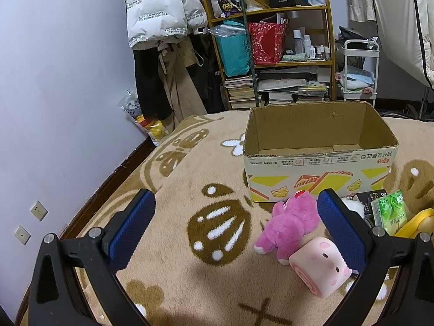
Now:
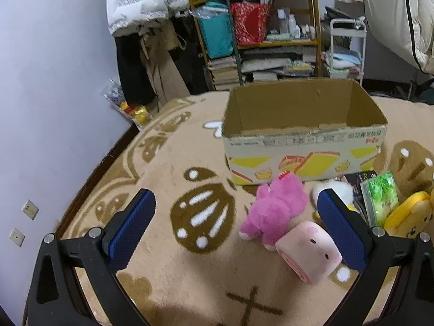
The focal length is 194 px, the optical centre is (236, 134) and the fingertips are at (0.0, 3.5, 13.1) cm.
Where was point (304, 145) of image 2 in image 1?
[319, 165]
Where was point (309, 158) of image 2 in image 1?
[324, 177]
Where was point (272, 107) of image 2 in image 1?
[289, 129]
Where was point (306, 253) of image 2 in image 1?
[318, 267]
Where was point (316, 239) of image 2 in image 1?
[328, 253]
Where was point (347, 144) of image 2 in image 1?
[359, 164]
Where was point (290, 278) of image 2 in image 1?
[301, 291]
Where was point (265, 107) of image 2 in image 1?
[282, 128]
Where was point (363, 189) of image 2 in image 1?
[373, 207]
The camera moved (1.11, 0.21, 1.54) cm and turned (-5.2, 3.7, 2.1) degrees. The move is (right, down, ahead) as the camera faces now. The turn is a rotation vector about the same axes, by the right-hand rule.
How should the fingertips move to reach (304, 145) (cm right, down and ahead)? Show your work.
In image 1: (319, 165)
Lens distortion: small
With the camera's turn undone = (319, 165) rotated by (5.2, -3.7, -2.1) degrees = (305, 144)
Parallax in x = 305 - 304 = 1 px, too small to triangulate
Depth ≈ 24.4 cm
Right of the camera ≈ 8.9 cm
Down from the camera ≈ 1.5 cm
From the fingertips = (right, down, depth) - fingertips = (8.9, 1.5, 24.4) - (0.0, 3.5, 13.1) = (8.9, -2.0, 11.3) cm
Between the fingers? no
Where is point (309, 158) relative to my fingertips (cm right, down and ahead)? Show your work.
In image 1: (324, 177)
Lens distortion: too large to triangulate
Depth ≈ 25.9 cm
Right of the camera ≈ 10.3 cm
Down from the camera ≈ 3.4 cm
From the fingertips = (right, down, depth) - fingertips = (10.3, 3.4, 25.9) - (0.0, 3.5, 13.1) = (10.3, -0.1, 12.8) cm
Between the fingers? no
